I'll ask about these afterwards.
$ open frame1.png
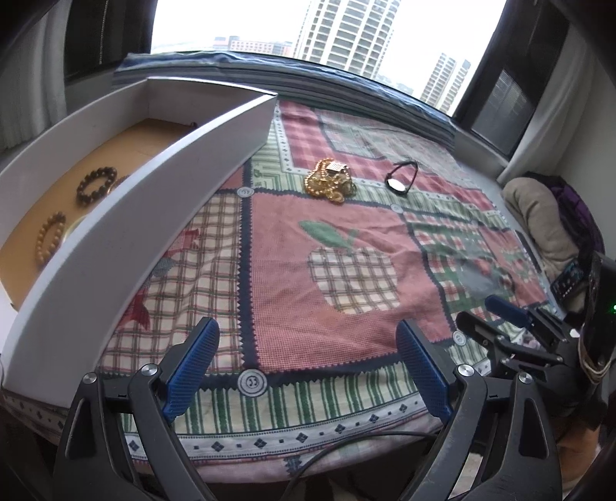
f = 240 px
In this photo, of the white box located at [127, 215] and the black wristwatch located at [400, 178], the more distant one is the black wristwatch.
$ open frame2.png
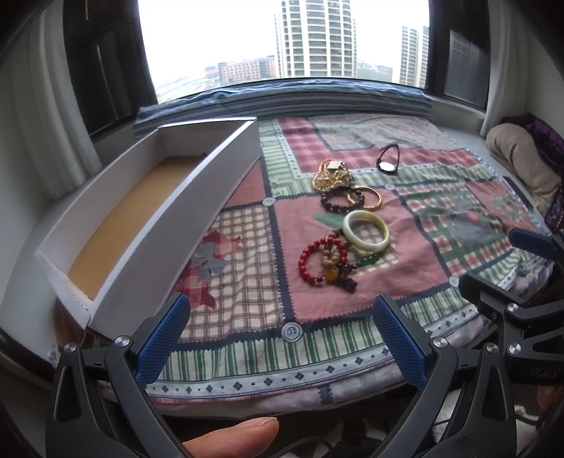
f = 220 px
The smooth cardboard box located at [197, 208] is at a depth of 12.3 inches.
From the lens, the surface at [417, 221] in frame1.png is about 14.7 inches away.
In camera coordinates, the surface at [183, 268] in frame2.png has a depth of 11.9 inches.
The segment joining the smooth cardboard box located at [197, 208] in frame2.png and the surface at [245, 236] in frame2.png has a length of 3.4 inches.
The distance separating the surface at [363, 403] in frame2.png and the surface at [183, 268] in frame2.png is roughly 12.2 inches.
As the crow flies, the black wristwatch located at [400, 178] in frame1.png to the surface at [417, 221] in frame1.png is 4.8 inches.
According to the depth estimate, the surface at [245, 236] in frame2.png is 13.2 inches from the camera.
